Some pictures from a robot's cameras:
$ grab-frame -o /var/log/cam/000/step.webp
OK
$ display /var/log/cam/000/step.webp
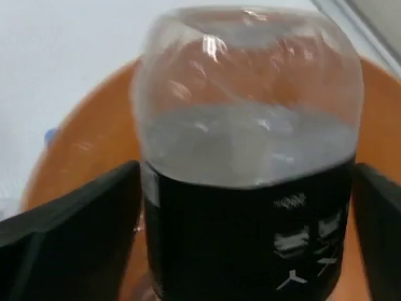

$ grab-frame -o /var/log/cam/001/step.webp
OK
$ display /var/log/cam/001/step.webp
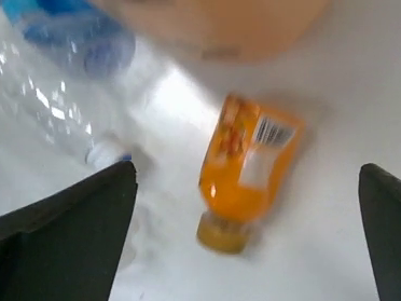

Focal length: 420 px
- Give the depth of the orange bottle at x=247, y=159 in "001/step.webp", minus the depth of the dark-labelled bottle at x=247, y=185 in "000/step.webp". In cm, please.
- 17.6cm
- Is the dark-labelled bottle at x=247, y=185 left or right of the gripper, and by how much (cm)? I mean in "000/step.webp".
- right 0.2cm
